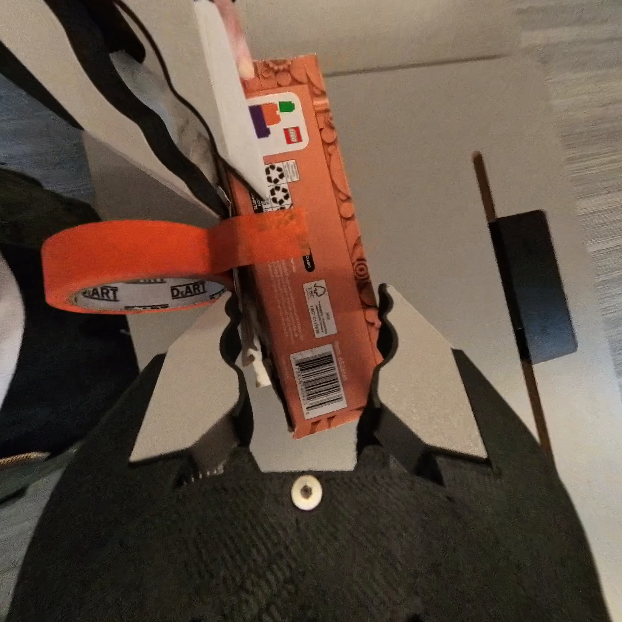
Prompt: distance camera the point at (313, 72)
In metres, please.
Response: 0.134m

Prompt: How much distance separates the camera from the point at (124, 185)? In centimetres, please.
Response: 36.4cm

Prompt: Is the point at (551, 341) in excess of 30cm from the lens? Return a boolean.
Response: True

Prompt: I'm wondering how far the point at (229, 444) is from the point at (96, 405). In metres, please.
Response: 0.403m

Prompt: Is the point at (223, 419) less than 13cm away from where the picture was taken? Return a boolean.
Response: True

